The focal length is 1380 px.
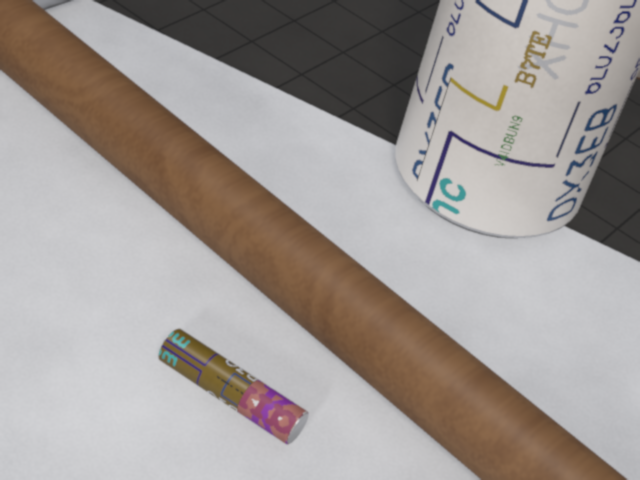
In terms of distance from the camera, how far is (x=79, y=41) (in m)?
0.447

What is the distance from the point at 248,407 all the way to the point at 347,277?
47 millimetres

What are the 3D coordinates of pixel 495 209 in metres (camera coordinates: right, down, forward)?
(0.056, -0.010, 0.441)

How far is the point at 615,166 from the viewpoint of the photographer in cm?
50.2

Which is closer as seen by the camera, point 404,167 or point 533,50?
point 533,50

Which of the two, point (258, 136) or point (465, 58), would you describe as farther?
point (258, 136)

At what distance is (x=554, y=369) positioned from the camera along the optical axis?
414mm

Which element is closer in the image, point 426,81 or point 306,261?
point 306,261

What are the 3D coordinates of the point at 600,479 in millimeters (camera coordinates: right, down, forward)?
(71, 61, 350)

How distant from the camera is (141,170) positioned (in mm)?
419

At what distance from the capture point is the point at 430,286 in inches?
16.93

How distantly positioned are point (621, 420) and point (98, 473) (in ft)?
0.505

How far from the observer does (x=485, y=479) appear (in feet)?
1.195

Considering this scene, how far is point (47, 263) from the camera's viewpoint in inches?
15.87

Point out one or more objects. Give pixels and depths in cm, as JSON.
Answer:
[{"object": "battery", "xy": [233, 386], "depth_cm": 37.0}]

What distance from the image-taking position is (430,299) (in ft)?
1.396

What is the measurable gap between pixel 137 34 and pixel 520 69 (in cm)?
15.6

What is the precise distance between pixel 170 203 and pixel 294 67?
0.112 m
